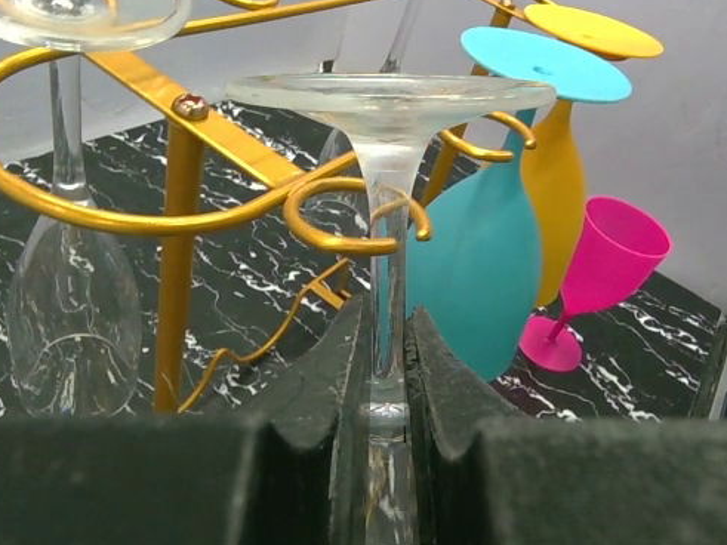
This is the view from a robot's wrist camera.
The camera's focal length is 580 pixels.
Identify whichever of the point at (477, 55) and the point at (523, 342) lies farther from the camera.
point at (523, 342)
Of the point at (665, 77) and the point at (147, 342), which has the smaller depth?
point at (147, 342)
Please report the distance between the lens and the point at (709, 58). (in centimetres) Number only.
64.8
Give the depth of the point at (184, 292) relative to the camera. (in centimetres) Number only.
20.4
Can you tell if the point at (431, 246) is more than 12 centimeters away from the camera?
Yes
